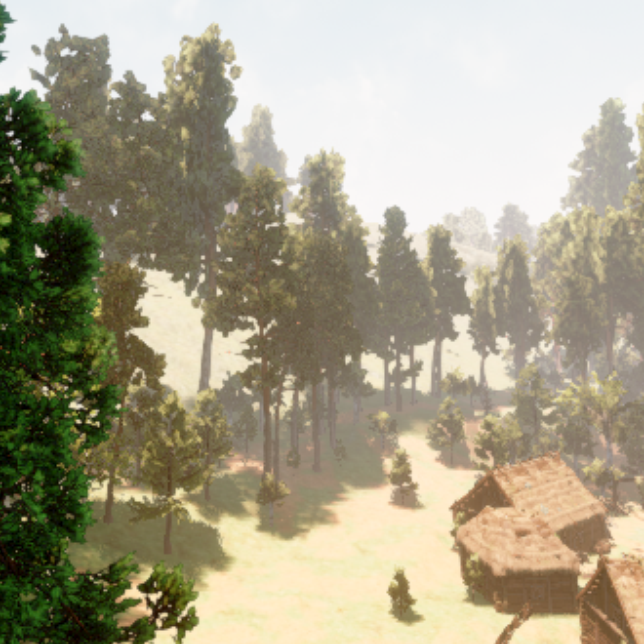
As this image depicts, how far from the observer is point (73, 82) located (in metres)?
69.9

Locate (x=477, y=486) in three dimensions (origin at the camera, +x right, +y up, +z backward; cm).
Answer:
(1391, -1499, -6828)

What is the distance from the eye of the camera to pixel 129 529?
60413 millimetres

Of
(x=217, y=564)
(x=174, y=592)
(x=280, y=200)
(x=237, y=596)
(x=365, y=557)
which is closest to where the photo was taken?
(x=174, y=592)

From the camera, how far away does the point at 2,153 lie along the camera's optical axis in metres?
8.75

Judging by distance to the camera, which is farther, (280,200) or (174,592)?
(280,200)

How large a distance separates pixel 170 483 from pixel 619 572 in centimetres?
3394

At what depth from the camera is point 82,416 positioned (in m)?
11.1

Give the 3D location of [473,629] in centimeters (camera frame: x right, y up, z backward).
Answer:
(1003, -2154, -5336)

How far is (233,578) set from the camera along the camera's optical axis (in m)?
57.6

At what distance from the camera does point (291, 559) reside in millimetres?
62668

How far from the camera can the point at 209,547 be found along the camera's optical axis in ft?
201

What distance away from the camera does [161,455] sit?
57454 mm

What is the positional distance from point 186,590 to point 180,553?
4991cm

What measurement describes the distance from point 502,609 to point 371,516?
61.7 feet

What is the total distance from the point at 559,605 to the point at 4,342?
57563 mm

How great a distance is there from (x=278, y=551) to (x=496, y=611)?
18.8 metres

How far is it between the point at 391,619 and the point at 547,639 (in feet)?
35.7

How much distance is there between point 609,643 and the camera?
2020 inches

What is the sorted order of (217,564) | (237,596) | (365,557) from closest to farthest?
1. (237,596)
2. (217,564)
3. (365,557)

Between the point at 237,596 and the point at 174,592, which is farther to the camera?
the point at 237,596

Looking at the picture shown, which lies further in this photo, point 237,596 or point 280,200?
point 280,200

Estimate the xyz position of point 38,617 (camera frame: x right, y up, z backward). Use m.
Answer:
(-3.76, -3.79, -8.38)
